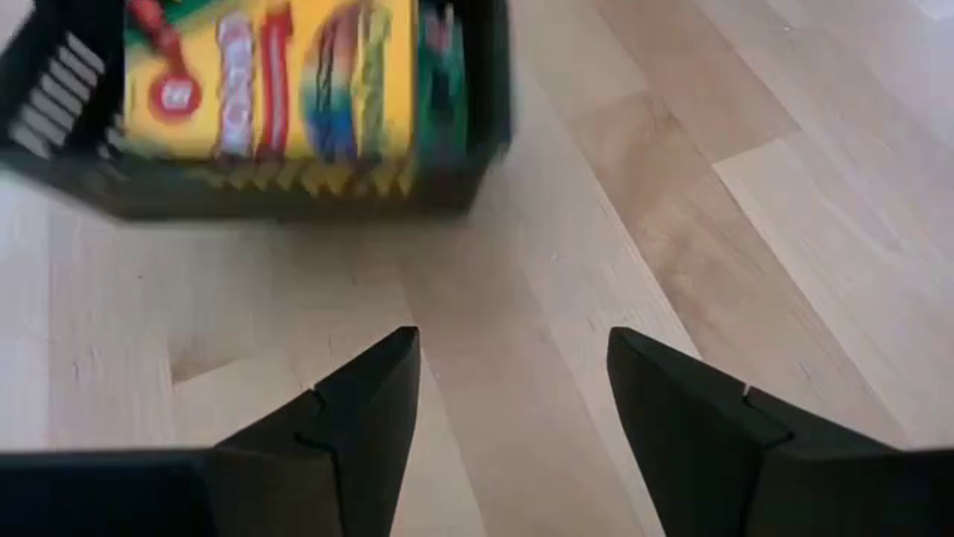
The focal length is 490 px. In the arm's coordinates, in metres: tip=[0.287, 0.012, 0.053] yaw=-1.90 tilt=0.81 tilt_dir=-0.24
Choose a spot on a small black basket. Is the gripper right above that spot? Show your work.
Small black basket: pixel (61, 60)
Where the gripper would land: (522, 402)
Gap right in the image ≈ -0.148 m
Gap up in the image ≈ 0.100 m
Image right, in the arm's axes = (cos(yaw), sin(yaw)) = (cos(-1.90), sin(-1.90)) = (-0.323, -0.946)
Image up, in the arm's axes = (-sin(yaw), cos(yaw)) = (0.946, -0.323)
Move = gap right * image right + gap up * image up = -0.148 * (-0.323, -0.946) + 0.100 * (0.946, -0.323) = (0.142, 0.108) m
Target = tip + move = (0.287, 0.012) + (0.142, 0.108) = (0.429, 0.120) m
Distance to move = sqrt(0.142^2 + 0.108^2) = 0.178 m
Lined up (within 0.02 m)? 0.178 >= 0.02, so no
